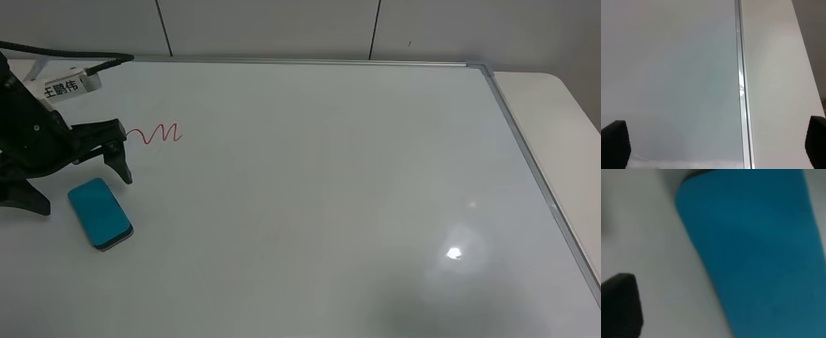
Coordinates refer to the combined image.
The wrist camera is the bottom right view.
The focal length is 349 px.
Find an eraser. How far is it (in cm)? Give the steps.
Location: (761, 250)
Endpoints: (709, 276), (821, 245)
Apparent size = √((821 − 709)² + (276 − 245)²) = 116 px
Physical size ≈ 4.8 cm
Depth = focal length × physical size / apparent size = 349 × 4.8 / 116 = 14.4 cm
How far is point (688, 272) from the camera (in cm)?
15.5
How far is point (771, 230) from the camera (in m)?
0.141
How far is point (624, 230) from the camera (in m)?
0.145
